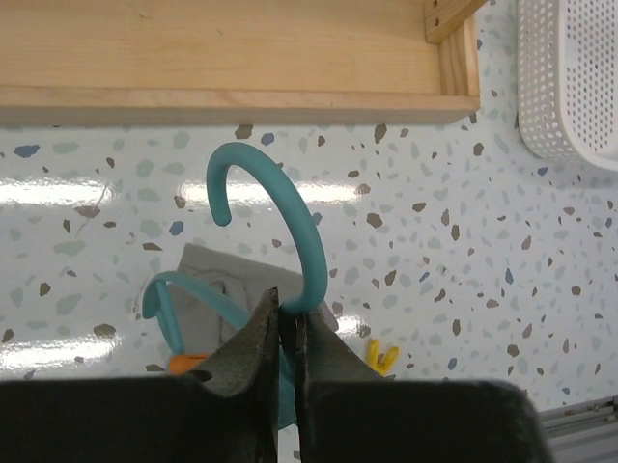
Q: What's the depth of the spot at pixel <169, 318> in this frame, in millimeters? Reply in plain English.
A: The camera is separated from the spot at pixel <169, 318> by 368 mm.
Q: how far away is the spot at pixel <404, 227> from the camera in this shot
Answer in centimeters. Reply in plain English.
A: Along the camera's viewing axis, the spot at pixel <404, 227> is 44.9 cm out.
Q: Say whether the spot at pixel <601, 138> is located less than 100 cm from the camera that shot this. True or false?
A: True.
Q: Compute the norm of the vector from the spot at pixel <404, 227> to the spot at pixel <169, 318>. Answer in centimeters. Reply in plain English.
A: The straight-line distance between the spot at pixel <404, 227> and the spot at pixel <169, 318> is 27.7 cm.
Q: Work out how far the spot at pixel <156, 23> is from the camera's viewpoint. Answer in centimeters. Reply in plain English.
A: The spot at pixel <156, 23> sits 36.2 cm from the camera.
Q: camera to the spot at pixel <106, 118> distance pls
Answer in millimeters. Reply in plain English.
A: Relative to the camera, the spot at pixel <106, 118> sits at a depth of 333 mm.
